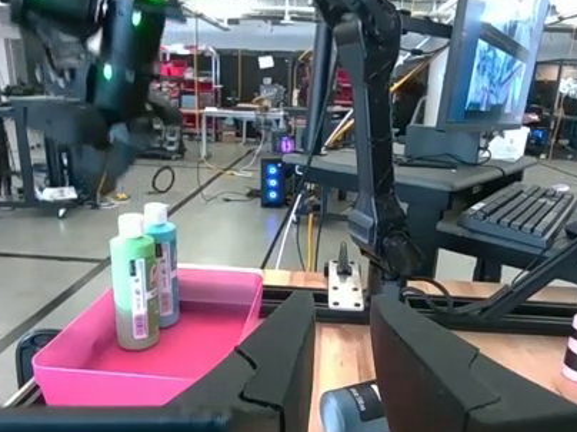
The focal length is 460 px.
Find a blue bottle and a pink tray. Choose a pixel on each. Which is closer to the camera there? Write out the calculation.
Blue bottle: pixel (159, 227), depth ≈ 58.4 cm
Pink tray: pixel (89, 374), depth ≈ 40.8 cm
Depths: 40.8 < 58.4
Answer: pink tray
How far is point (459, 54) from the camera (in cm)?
80.5
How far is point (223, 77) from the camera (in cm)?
498.9
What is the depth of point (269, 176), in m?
4.206
